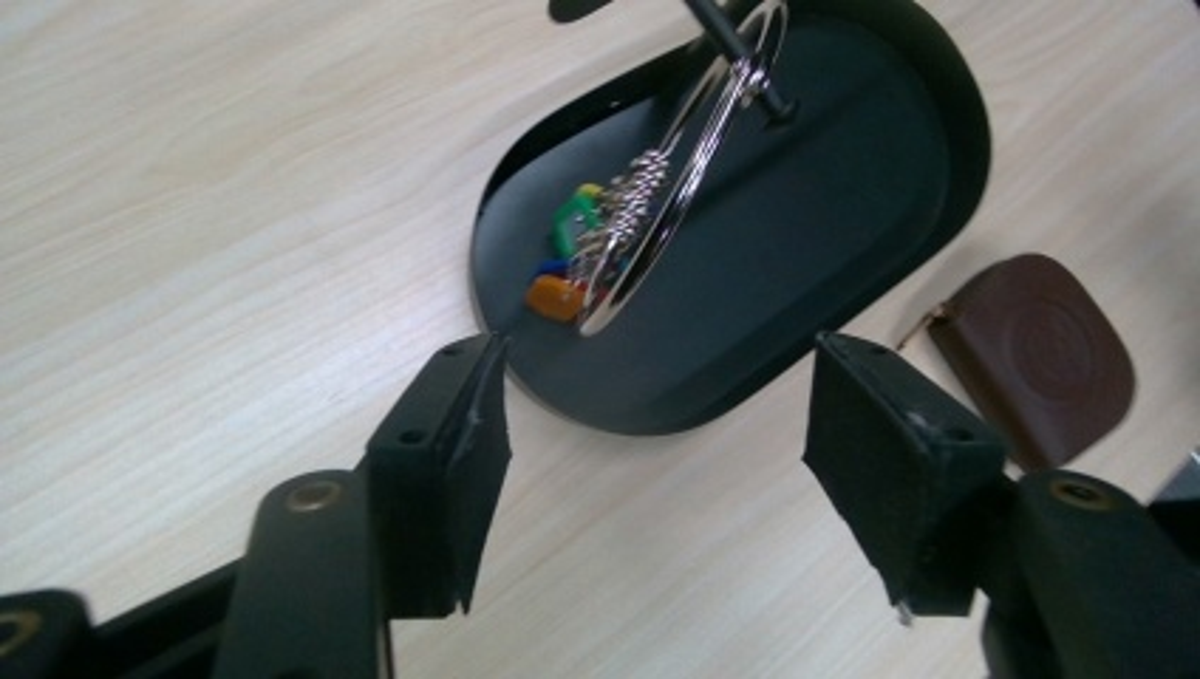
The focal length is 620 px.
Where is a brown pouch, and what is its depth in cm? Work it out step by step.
Position in the image: (1023, 332)
Endpoints: (981, 272), (1093, 439)
Size in the image = √((1093 − 981)² + (439 − 272)²) = 201 px
Actual size ≈ 10.5 cm
Depth = focal length × actual size ÷ size in the image = 620 × 10.5 ÷ 201 = 32.4 cm
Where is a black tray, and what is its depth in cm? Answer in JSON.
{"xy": [839, 193], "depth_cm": 32.8}
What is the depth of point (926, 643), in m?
0.310
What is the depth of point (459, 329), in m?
0.273
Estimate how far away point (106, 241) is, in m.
0.242
